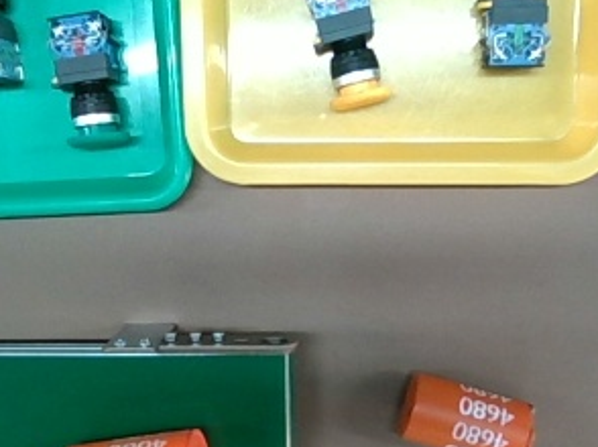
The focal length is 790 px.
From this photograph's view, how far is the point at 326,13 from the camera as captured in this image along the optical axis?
476mm

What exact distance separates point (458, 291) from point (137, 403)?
0.718ft

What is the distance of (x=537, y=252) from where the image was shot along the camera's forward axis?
0.513 m

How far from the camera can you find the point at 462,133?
0.507 m

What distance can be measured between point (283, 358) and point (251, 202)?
11.2 centimetres

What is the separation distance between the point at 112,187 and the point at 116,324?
3.71 inches

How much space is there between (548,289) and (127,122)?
11.62 inches

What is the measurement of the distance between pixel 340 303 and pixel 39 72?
24.7cm

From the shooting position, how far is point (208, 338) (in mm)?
480

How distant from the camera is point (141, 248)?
20.76 inches

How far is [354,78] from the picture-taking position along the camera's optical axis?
48.0cm

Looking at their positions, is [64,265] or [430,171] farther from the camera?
[64,265]

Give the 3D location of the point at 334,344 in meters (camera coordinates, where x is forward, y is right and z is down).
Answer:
(0.527, 0.024, 0.082)

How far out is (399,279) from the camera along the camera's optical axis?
0.520 metres

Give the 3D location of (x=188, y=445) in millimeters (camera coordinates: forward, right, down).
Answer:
(449, -65, 130)

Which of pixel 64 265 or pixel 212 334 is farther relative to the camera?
pixel 64 265

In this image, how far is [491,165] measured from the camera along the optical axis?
1.595ft

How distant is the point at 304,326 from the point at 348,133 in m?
0.130

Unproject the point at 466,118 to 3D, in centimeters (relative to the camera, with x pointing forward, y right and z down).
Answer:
(50.6, 10.6, -6.5)

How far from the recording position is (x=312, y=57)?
19.99 inches
